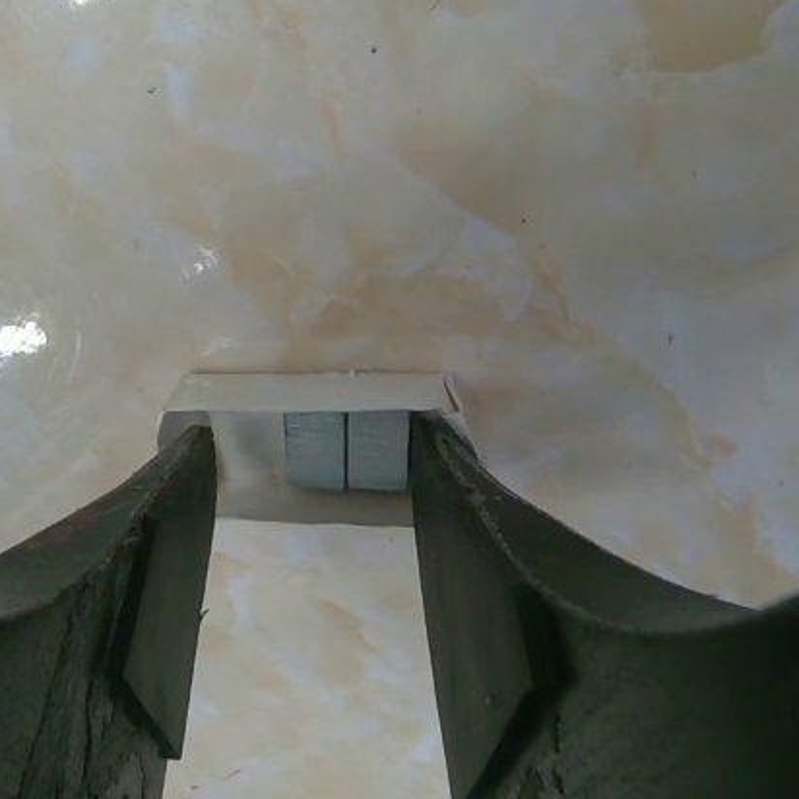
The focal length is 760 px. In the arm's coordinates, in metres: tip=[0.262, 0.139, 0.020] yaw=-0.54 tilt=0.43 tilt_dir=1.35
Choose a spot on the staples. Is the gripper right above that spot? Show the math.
Staples: at (348, 450)
Spot straight below the gripper: (314, 443)
Error right in the image ≈ 0.007 m
Error up in the image ≈ -0.002 m
Image right, in the arm's axes = (cos(yaw), sin(yaw)) = (cos(-0.54), sin(-0.54)) = (0.858, -0.514)
Image up, in the arm's axes = (-sin(yaw), cos(yaw)) = (0.514, 0.858)
Move = error right × image right + error up × image up = 0.007 × (0.858, -0.514) + (-0.002) × (0.514, 0.858) = (0.005, -0.005) m
Goal = tip + move = (0.262, 0.139) + (0.005, -0.005) = (0.267, 0.134) m
Length of the move = √(0.005² + (-0.005)²) = 0.007 m
Lined up (within 0.02 m)? 0.007 < 0.02, so yes
